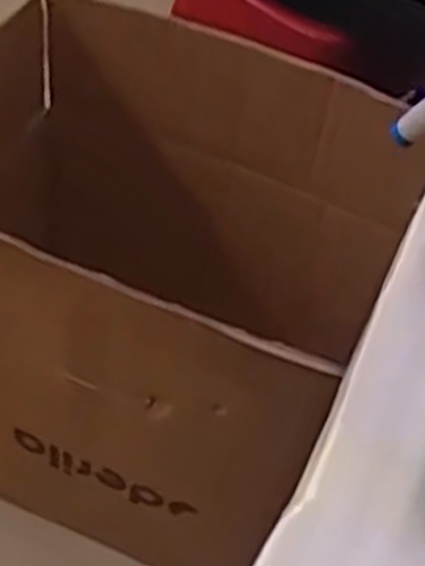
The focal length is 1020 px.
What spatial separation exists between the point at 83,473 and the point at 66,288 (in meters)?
0.333

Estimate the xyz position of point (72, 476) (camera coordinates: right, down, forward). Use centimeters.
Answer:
(-16.4, 22.6, 117.7)

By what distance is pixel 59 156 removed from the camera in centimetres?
132.3

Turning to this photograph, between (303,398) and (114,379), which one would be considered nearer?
(303,398)

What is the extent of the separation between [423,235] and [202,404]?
0.415m

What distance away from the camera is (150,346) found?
3.004 feet

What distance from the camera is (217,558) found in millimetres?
1176

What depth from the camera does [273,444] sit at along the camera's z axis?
94.3 centimetres

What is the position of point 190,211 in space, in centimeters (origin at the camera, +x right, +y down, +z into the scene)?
(-2.8, -8.9, 130.3)

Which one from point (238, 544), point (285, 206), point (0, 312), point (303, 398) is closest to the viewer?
point (303, 398)

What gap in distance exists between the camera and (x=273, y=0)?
1.273 m

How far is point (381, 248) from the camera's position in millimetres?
1209

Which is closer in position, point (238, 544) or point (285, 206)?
point (238, 544)

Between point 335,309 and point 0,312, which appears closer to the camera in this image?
point 0,312

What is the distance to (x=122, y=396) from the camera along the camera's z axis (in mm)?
1003

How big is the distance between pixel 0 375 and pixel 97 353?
167mm

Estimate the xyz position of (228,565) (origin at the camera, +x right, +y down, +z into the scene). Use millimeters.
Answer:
(20, 332, 1179)

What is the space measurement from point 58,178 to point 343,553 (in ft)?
3.086

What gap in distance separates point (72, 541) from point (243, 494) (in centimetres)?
36.1

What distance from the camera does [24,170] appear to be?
4.386 feet

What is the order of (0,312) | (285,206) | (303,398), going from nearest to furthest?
(303,398) < (0,312) < (285,206)

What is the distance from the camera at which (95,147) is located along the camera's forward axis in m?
1.307

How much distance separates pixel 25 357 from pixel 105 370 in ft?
0.327
